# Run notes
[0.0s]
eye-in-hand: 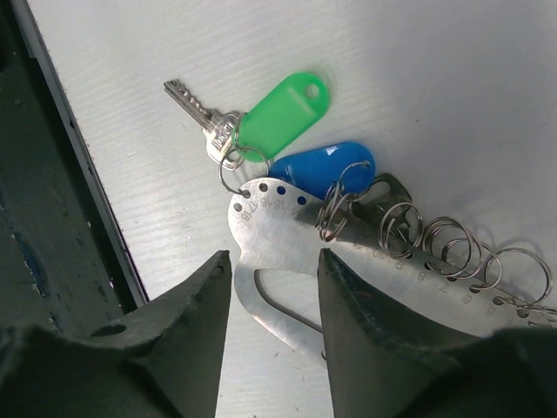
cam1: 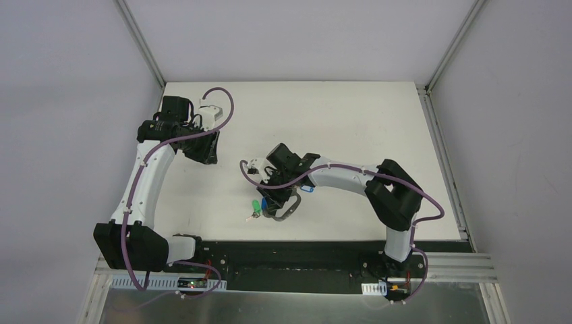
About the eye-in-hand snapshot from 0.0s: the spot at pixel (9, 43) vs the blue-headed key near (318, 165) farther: spot at pixel (9, 43)
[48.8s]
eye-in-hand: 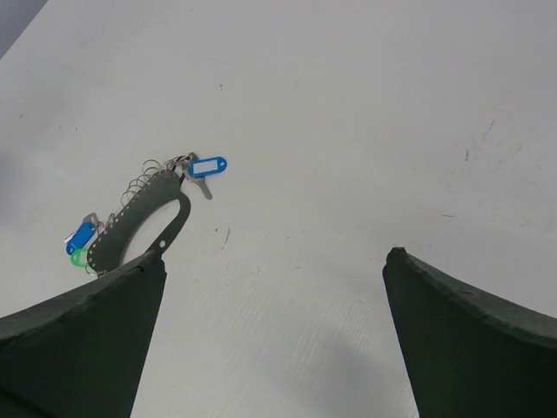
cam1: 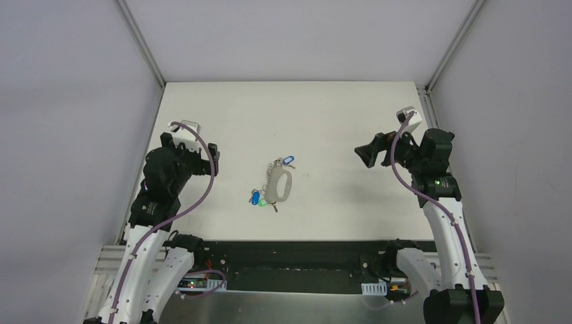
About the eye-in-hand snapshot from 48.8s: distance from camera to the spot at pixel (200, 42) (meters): 0.558
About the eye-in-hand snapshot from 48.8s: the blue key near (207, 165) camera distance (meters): 0.465
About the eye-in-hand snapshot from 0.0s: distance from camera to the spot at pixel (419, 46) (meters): 0.141
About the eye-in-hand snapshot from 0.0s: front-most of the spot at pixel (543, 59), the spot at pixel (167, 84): spot at pixel (543, 59)
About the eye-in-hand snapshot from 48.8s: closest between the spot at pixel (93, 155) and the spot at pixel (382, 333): spot at pixel (382, 333)
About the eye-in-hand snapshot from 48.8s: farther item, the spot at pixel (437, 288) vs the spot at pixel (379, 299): spot at pixel (379, 299)
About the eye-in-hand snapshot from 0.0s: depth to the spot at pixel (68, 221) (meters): 0.230
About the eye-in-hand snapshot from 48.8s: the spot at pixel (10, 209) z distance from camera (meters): 0.538
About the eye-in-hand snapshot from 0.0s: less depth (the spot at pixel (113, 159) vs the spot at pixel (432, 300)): spot at pixel (432, 300)
